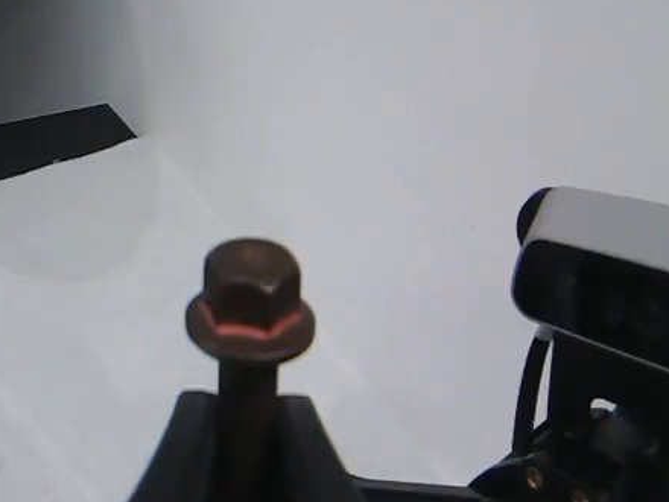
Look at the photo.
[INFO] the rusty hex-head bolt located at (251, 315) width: 0.6 inches.
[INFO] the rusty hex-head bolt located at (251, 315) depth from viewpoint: 3.8 inches.
